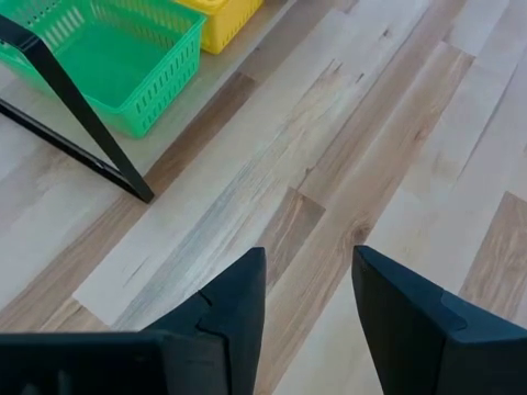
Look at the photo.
is the robot's hand on the left or right of the green basket at (124, 43) in this shot?
A: left
B: right
B
Quick one: is the gripper right or left of the yellow basket at (220, 31) in the frame?
A: left
B: right
B
